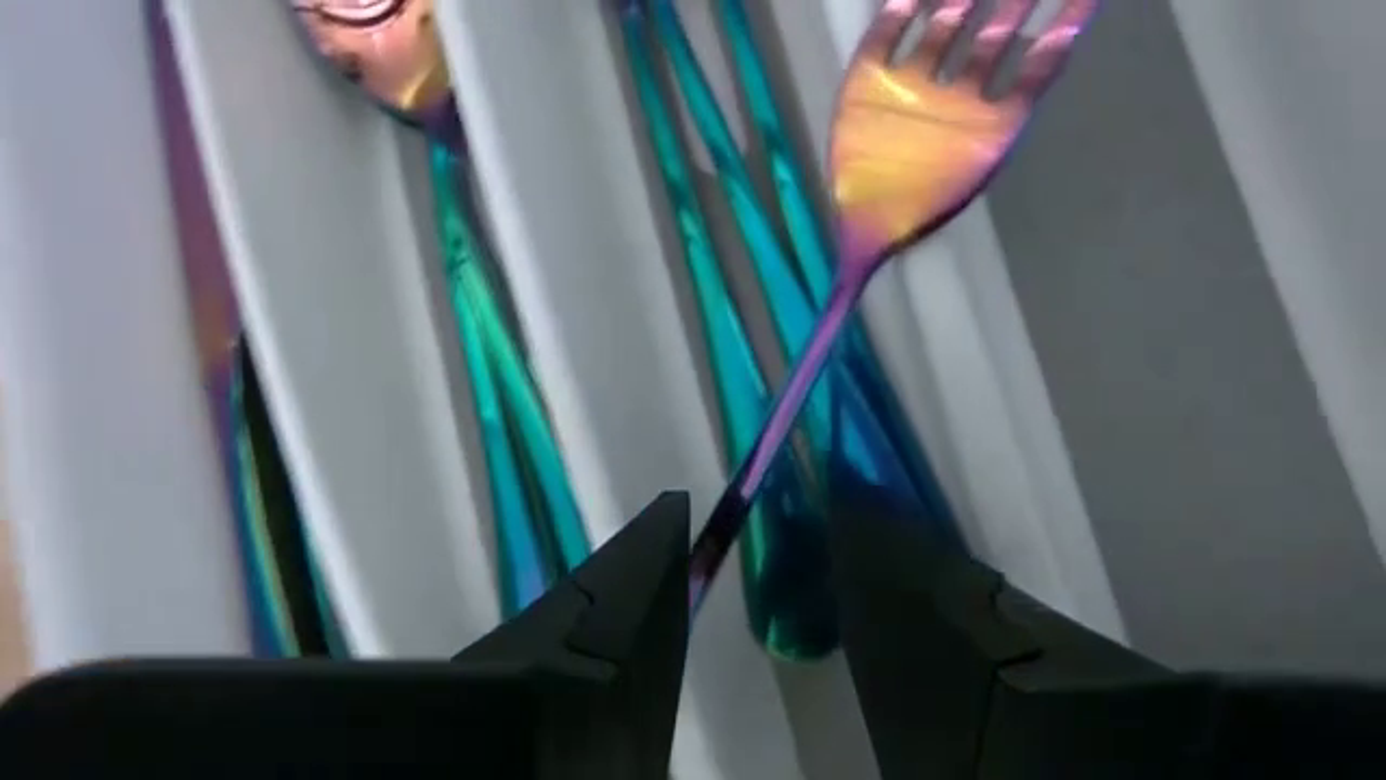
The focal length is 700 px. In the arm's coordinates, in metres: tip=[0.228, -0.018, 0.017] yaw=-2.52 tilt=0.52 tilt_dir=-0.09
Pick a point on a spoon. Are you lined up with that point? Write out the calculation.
Spoon: at (373, 35)
Where the gripper would land: (780, 505)
Error right in the image ≈ -0.082 m
Error up in the image ≈ 0.090 m
Image right, in the arm's axes = (cos(yaw), sin(yaw)) = (cos(-2.52), sin(-2.52)) = (-0.813, -0.582)
Image up, in the arm's axes = (-sin(yaw), cos(yaw)) = (0.582, -0.813)
Move = error right * image right + error up * image up = -0.082 * (-0.813, -0.582) + 0.090 * (0.582, -0.813) = (0.119, -0.025) m
New position = tip + move = (0.228, -0.018) + (0.119, -0.025) = (0.347, -0.043) m
Length of the move = sqrt(0.119^2 + (-0.025)^2) = 0.122 m
Lined up (within 0.02 m)? 0.122 >= 0.02, so no
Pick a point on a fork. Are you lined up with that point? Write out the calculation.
Fork: at (925, 126)
Where the gripper would land: (780, 505)
Error right in the image ≈ 0.023 m
Error up in the image ≈ 0.059 m
Image right, in the arm's axes = (cos(yaw), sin(yaw)) = (cos(-2.52), sin(-2.52)) = (-0.813, -0.582)
Image up, in the arm's axes = (-sin(yaw), cos(yaw)) = (0.582, -0.813)
Move = error right * image right + error up * image up = 0.023 * (-0.813, -0.582) + 0.059 * (0.582, -0.813) = (0.016, -0.061) m
New position = tip + move = (0.228, -0.018) + (0.016, -0.061) = (0.244, -0.079) m
Length of the move = sqrt(0.016^2 + (-0.061)^2) = 0.063 m
Lined up (within 0.02 m)? 0.063 >= 0.02, so no
